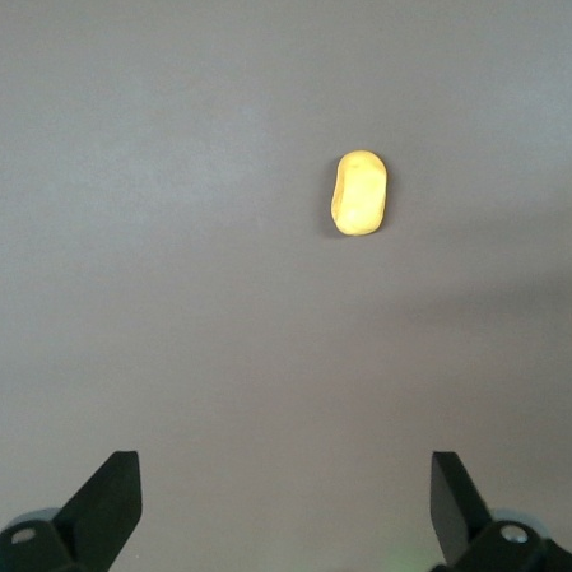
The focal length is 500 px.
How far forward along the gripper's pointing direction does the potato sit relative to the gripper's fingertips, in mm? Spell it out.
Answer:
three hundred eighty-two millimetres
Relative to my fingertips, how far to the side is the potato, in mm? Spell it out.
Answer:
right fifty-four millimetres
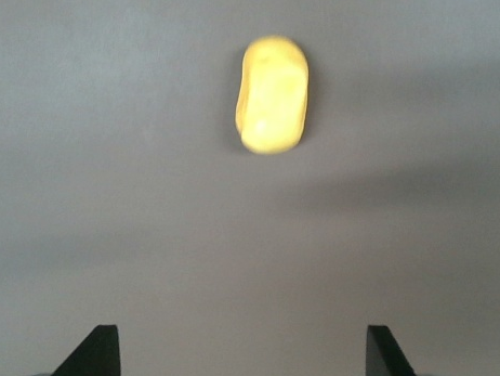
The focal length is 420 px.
How far forward along the gripper's pointing direction does the potato sit relative to the gripper's fingertips, in mm? Spell it out.
Answer:
one hundred seventy-one millimetres
Relative to my fingertips, how far to the side is the potato, in mm? Spell it out.
Answer:
right thirteen millimetres
